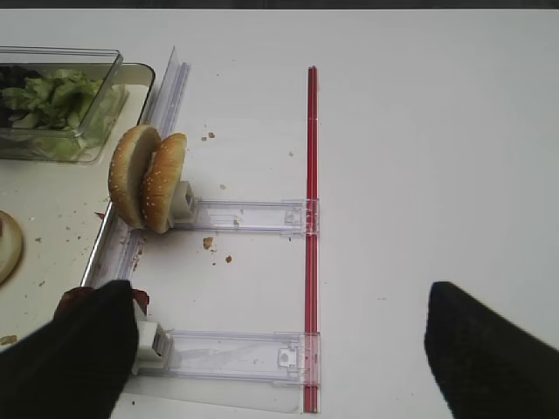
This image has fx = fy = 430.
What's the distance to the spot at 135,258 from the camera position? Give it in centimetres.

~37.8 centimetres

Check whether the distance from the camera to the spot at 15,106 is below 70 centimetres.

yes

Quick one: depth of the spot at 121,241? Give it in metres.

~0.388 metres

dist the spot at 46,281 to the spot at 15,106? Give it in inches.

~7.5 inches

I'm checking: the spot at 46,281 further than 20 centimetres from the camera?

yes

